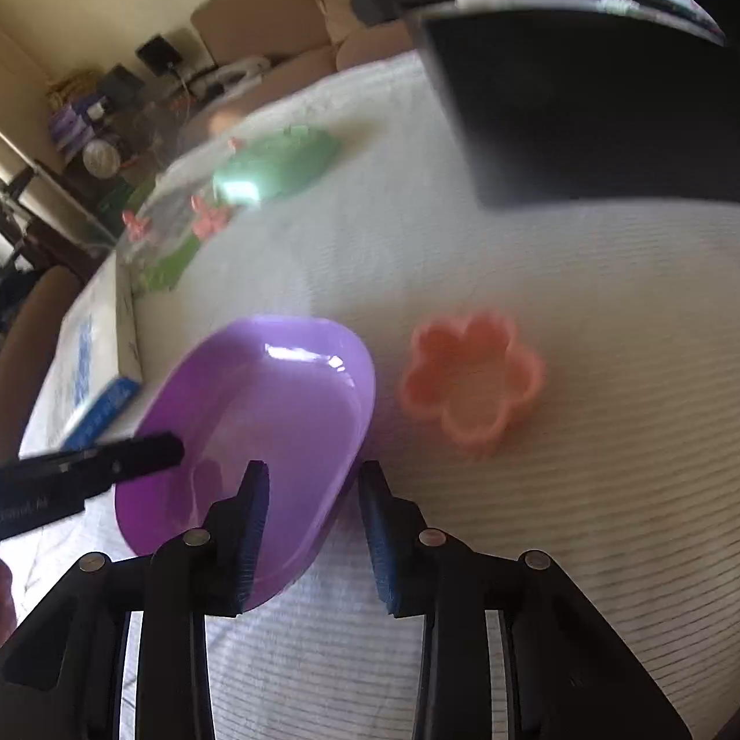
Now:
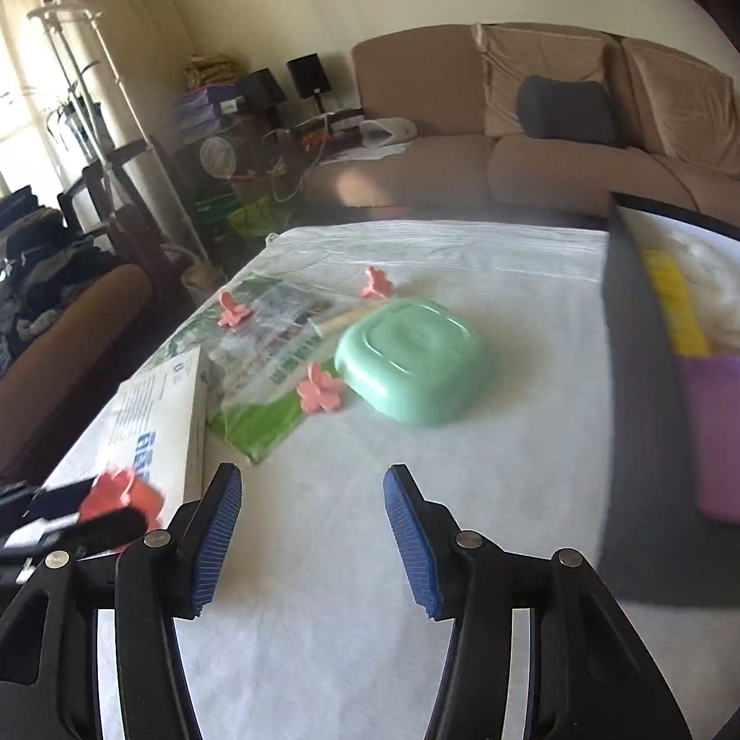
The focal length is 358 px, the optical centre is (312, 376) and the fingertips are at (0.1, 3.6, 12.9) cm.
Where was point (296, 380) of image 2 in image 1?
[191, 226]
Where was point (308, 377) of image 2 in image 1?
[200, 218]
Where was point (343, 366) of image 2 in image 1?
[221, 193]
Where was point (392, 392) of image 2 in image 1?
[258, 180]
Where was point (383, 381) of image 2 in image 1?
[250, 179]
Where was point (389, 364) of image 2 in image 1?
[250, 163]
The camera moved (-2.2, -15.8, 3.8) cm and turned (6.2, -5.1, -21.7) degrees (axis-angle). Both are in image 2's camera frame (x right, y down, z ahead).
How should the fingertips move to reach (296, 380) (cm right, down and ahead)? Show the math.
In image 1: (191, 226)
Lens distortion: too large to triangulate
Depth by eye ~ 33.8 cm
Right of the camera = (x - centre x) * depth / focal length = (296 - 312) * 33.8 / 358 = -1.5 cm
Down from the camera = (y - centre y) * depth / focal length = (380 - 376) * 33.8 / 358 = 0.4 cm
Offset = (right, down, depth) - fingertips = (-1.5, 0.4, 33.8) - (0.1, 3.6, 12.9) = (-1.6, -3.2, 20.9) cm
If I closed now, would that point be between the fingertips? no
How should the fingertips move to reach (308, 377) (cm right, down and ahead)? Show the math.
In image 1: (200, 218)
Lens distortion: too large to triangulate
Depth by eye ~ 33.7 cm
Right of the camera = (x - centre x) * depth / focal length = (308 - 312) * 33.7 / 358 = -0.4 cm
Down from the camera = (y - centre y) * depth / focal length = (377 - 376) * 33.7 / 358 = 0.1 cm
Offset = (right, down, depth) - fingertips = (-0.4, 0.1, 33.7) - (0.1, 3.6, 12.9) = (-0.5, -3.5, 20.8) cm
If I closed now, would that point be between the fingertips? no
